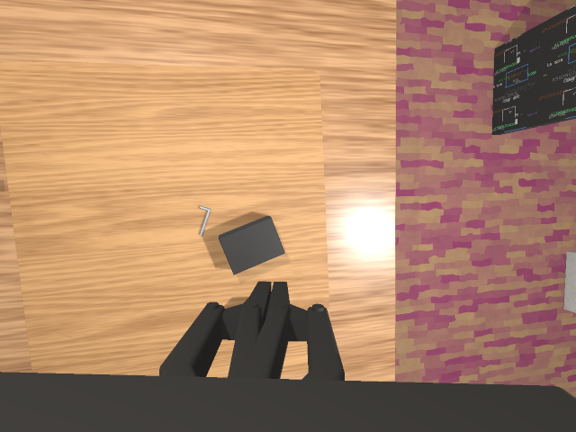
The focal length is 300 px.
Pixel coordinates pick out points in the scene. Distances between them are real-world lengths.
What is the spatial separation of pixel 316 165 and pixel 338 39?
0.183 m

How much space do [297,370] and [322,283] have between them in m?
0.138

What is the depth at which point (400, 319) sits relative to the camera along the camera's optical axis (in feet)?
5.000

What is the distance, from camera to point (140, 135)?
0.397m

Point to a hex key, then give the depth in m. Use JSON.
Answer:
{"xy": [205, 219], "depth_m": 0.417}

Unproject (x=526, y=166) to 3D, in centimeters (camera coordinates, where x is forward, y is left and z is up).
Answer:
(160.1, -126.1, 25.9)

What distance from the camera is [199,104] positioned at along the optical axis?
408mm

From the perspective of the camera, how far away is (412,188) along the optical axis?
148.4cm

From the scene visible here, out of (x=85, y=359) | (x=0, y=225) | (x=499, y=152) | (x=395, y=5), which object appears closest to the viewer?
(x=0, y=225)

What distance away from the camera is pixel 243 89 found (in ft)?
1.368

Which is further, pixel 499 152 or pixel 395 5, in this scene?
pixel 499 152

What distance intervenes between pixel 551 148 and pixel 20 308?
219.3 centimetres

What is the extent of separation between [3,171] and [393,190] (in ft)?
1.715

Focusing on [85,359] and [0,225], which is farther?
[85,359]

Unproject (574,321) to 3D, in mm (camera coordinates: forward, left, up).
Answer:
(1741, -1645, -607)

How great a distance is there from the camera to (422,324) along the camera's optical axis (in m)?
1.551

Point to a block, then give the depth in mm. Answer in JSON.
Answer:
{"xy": [251, 244], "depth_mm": 401}

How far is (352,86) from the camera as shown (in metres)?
0.447

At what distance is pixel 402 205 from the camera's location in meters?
1.481
